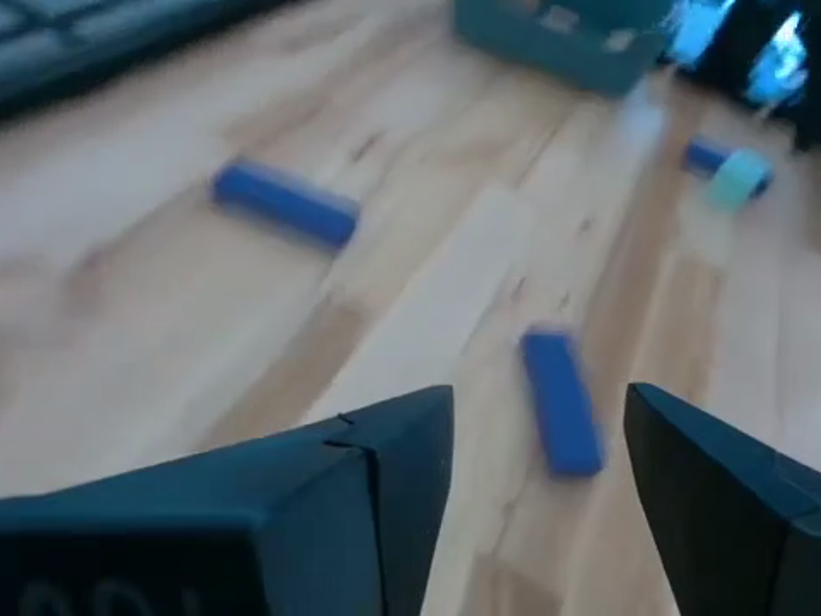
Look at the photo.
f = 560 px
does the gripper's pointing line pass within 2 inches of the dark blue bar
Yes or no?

no

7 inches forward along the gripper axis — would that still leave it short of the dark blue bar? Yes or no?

no

